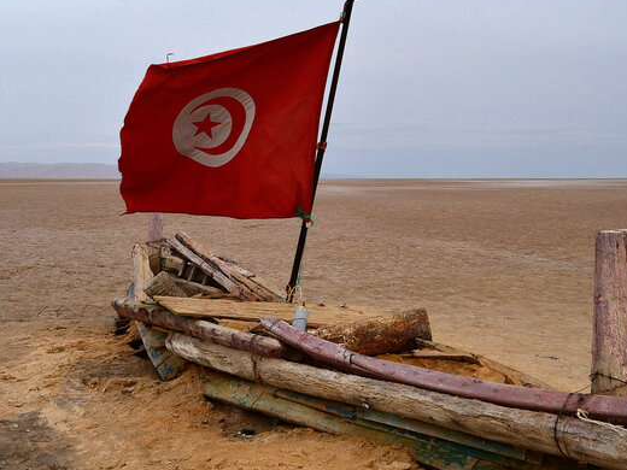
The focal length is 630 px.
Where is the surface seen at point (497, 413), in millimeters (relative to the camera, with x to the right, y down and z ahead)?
(911, 888, 3125)

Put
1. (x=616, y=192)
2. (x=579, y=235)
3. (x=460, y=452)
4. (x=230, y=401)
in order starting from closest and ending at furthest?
(x=460, y=452) → (x=230, y=401) → (x=579, y=235) → (x=616, y=192)

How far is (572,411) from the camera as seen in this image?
2.99m

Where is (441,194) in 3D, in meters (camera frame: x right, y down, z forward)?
(7.54, -2.37, 37.13)

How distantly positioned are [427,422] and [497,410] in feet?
1.44

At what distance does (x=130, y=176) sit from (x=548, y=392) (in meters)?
3.79

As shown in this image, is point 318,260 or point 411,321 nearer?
point 411,321

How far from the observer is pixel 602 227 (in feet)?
57.9

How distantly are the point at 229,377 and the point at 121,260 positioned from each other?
8.28 metres

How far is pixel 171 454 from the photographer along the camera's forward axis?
4.01m

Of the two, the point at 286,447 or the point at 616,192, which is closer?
the point at 286,447

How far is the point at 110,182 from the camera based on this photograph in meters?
64.2

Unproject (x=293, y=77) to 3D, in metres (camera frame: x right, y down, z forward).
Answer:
(-0.16, -1.30, 5.20)

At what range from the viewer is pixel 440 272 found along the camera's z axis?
452 inches

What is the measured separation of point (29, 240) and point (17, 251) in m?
1.61

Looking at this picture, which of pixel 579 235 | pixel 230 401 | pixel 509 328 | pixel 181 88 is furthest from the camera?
pixel 579 235

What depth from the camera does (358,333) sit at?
4493 millimetres

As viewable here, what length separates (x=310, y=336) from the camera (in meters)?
4.10

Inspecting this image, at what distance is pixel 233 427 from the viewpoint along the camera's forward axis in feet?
14.6

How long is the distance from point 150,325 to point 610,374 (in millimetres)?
4035

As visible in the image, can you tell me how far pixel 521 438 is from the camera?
305 centimetres

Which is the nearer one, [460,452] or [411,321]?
[460,452]

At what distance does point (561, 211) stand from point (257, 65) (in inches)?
791
